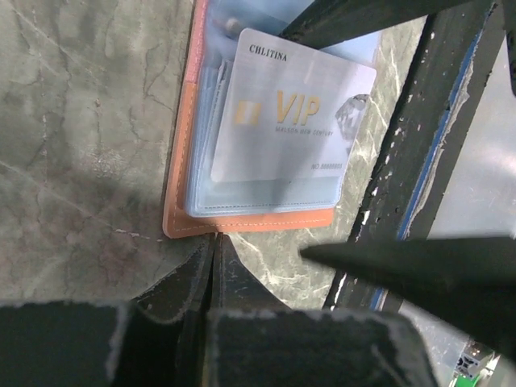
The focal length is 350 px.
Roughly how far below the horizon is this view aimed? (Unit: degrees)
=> around 43°
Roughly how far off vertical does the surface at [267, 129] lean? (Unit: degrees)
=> around 81°
